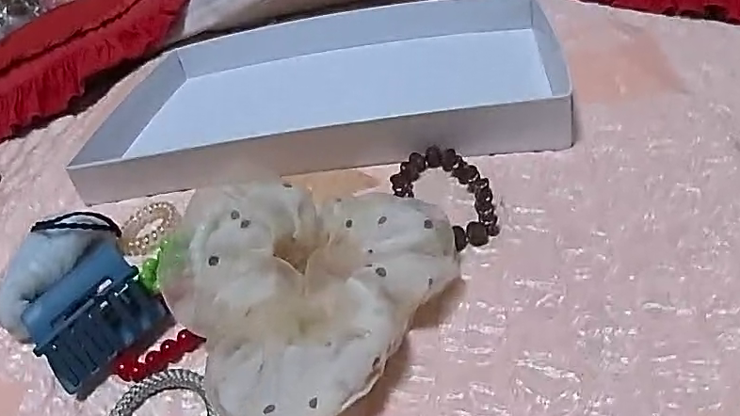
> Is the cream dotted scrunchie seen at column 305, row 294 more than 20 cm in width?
no
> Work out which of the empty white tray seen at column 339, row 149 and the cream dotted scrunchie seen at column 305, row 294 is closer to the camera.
the cream dotted scrunchie
